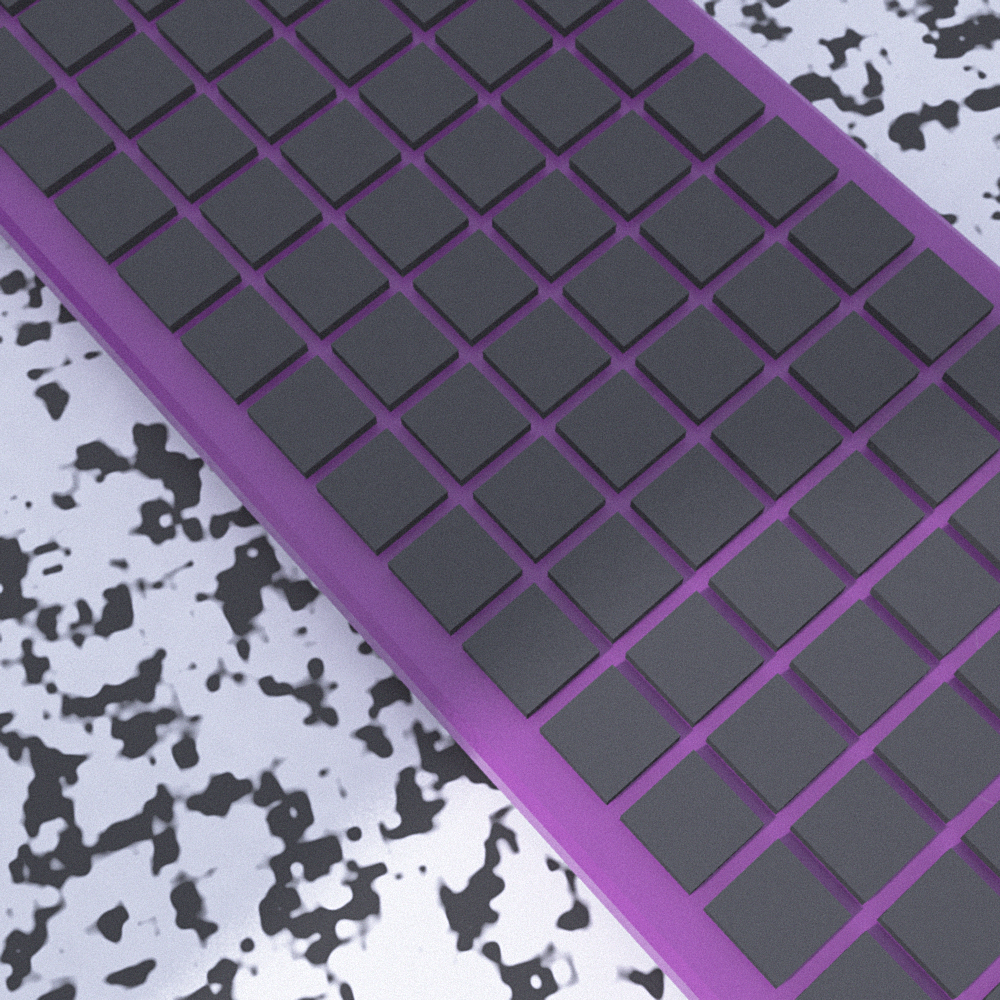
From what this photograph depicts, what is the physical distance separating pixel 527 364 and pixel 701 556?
4.6cm

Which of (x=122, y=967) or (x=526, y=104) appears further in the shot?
(x=526, y=104)

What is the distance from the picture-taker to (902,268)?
1.015 ft

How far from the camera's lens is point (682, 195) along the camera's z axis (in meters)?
0.31

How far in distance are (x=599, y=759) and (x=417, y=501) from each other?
0.05 meters

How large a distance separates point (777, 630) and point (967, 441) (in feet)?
0.16

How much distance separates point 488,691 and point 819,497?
65 mm

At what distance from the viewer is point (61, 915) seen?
283 mm

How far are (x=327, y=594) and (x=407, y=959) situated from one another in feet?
0.21

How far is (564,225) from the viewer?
310 mm

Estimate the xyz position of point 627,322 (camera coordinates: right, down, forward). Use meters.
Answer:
(0.023, -0.031, 0.303)

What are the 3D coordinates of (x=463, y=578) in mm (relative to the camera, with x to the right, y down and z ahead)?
(-6, 13, 286)

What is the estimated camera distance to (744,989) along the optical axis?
263mm

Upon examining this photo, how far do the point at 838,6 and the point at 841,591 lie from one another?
0.433 feet

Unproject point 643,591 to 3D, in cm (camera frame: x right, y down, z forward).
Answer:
(2.4, 1.5, 28.4)

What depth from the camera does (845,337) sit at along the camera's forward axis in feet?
0.99

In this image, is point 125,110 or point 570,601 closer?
point 570,601

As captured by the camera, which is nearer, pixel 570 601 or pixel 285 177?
pixel 570 601

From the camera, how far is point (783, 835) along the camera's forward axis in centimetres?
27.2

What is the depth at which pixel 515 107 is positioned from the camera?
12.60 inches

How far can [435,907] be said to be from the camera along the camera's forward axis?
0.28m
